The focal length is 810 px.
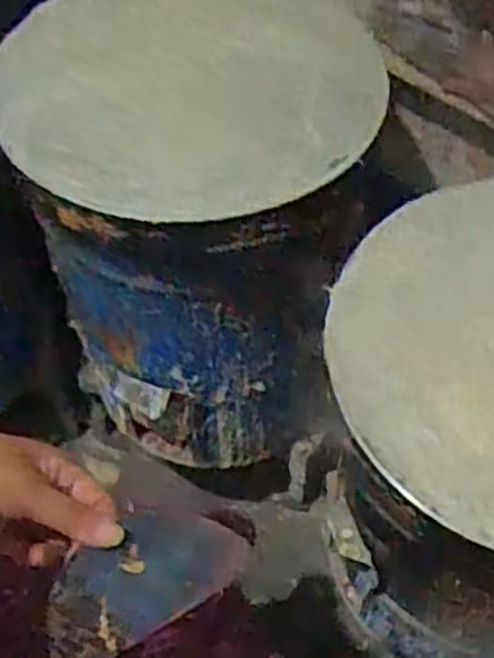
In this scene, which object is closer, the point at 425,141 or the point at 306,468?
the point at 425,141

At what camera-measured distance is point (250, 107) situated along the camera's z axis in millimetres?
862

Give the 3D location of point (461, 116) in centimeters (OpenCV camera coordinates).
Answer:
(25.3, -24.3, 99.5)

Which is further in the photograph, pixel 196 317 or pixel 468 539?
pixel 196 317

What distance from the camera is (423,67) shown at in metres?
0.977

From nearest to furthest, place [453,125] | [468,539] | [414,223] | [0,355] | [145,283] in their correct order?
[468,539]
[414,223]
[145,283]
[453,125]
[0,355]

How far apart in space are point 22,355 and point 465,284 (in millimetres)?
679

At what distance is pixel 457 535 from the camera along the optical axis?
1.871 feet

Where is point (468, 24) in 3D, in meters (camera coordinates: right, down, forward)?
(0.270, -0.360, 1.046)

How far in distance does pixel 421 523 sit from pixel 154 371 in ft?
1.522

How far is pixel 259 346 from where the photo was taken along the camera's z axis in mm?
913

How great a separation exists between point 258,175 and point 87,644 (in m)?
0.487

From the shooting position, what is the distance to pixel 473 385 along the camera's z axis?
2.090ft

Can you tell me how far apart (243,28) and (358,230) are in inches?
11.25

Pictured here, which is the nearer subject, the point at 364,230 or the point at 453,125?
the point at 364,230

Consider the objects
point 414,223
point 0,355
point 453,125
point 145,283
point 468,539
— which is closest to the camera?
point 468,539

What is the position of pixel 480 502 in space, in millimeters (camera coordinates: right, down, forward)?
(171, 126, 573)

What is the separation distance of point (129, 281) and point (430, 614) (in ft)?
1.467

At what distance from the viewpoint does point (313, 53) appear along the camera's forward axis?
90.4 cm

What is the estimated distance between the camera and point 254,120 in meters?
0.855

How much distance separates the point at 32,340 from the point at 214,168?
0.476m

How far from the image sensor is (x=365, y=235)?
29.97 inches

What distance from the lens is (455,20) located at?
41.57 inches
